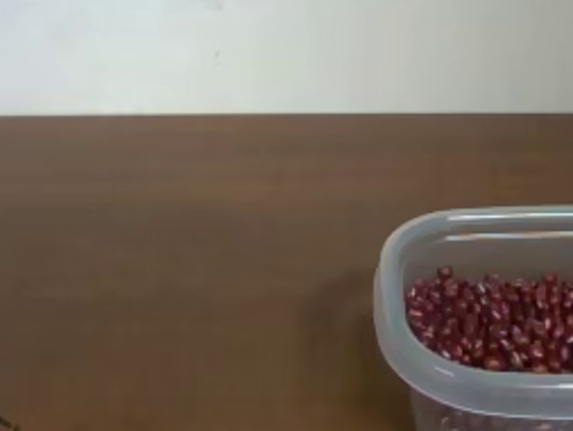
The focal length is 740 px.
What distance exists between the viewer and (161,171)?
54.6 centimetres

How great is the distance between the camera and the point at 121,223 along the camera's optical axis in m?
0.48

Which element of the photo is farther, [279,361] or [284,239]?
[284,239]

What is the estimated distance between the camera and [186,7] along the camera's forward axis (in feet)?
1.92

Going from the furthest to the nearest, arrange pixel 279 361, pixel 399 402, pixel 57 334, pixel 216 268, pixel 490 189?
pixel 490 189 → pixel 216 268 → pixel 57 334 → pixel 279 361 → pixel 399 402

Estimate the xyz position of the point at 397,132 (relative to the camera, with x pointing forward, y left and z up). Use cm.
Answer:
(58.5, -9.0, 6.7)

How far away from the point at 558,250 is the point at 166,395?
0.19 meters

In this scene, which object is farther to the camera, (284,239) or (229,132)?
(229,132)

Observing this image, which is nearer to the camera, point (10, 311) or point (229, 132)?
point (10, 311)

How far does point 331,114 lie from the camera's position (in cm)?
62.1

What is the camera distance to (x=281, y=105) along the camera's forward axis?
0.62m

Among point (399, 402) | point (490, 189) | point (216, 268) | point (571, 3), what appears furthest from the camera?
point (571, 3)

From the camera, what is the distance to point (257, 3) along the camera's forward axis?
57.9 cm

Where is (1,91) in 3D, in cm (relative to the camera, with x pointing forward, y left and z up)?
(63.4, 23.3, 10.2)

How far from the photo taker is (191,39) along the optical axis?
598 millimetres

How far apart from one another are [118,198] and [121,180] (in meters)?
0.03

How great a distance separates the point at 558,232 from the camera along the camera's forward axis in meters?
0.33

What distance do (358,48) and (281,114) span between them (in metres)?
0.09

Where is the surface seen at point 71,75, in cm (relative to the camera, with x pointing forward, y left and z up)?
(62.2, 17.4, 11.4)

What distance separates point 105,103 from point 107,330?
0.29 meters

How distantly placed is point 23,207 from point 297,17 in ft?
0.81

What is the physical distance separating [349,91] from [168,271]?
0.25 meters

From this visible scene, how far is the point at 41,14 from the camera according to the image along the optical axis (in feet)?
1.96
